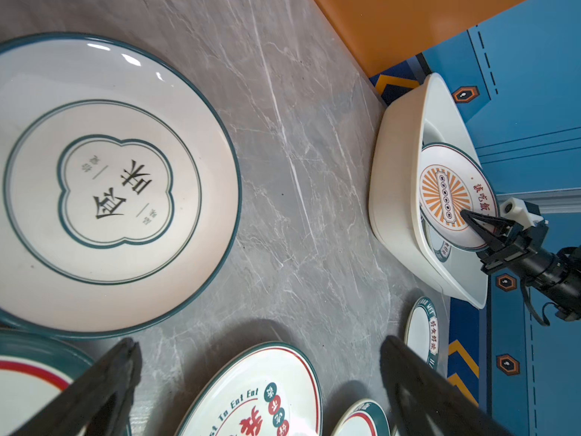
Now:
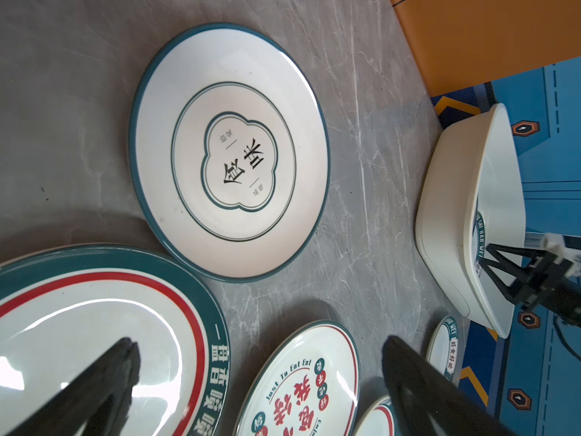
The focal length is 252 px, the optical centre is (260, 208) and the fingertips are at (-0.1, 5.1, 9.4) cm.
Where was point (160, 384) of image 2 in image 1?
out of view
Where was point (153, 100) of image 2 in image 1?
out of view
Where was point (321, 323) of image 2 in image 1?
[260, 347]
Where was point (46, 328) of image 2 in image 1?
out of view
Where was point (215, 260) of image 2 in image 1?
[95, 314]
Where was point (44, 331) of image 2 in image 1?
out of view
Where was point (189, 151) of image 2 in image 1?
[34, 192]
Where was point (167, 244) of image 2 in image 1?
[2, 316]
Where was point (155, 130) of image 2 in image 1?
out of view
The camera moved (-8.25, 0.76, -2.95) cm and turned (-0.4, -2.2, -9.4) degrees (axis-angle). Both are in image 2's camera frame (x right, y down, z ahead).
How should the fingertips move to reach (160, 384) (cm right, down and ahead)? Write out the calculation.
Match in image 1: out of view, so can't triangulate
Estimated depth ≈ 19.0 cm
Right of the camera ≈ -7.5 cm
Down from the camera ≈ 12.4 cm
From the fingertips = (right, down, depth) − fingertips = (-7.5, 12.4, 19.0) − (-0.1, 5.1, 9.4) = (-7.4, 7.3, 9.6) cm
Between the fingers? no
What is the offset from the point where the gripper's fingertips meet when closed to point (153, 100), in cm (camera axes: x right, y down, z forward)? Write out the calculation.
Match in image 1: out of view, so can't triangulate
Estimated depth ≈ 17.2 cm
Right of the camera ≈ -7.3 cm
Down from the camera ≈ -6.9 cm
From the fingertips = (right, down, depth) − fingertips = (-7.3, -6.9, 17.2) − (-0.1, 5.1, 9.4) = (-7.2, -12.0, 7.8) cm
Between the fingers? no
